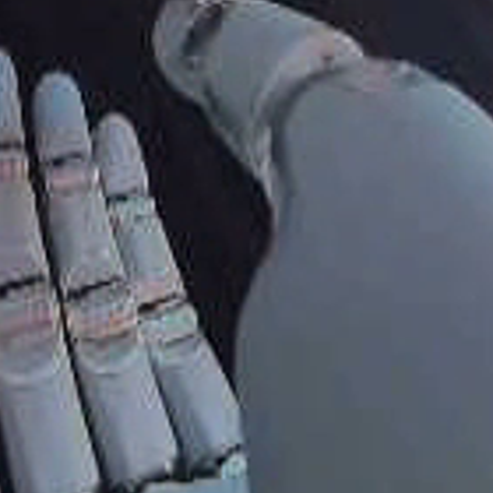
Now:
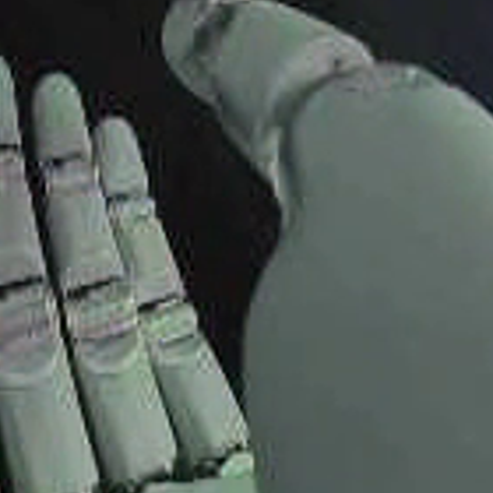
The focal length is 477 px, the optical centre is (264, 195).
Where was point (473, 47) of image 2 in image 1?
[450, 38]
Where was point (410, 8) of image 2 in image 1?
out of view
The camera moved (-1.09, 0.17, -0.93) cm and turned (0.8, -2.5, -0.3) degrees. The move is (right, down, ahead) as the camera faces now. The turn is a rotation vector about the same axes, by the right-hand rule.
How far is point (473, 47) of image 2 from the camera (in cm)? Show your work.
In image 1: (450, 38)
Lens distortion: too large to triangulate
Depth by eye ≈ 102.9 cm
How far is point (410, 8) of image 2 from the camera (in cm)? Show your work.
In image 1: out of view, so can't triangulate
Depth by eye ≈ 93.2 cm
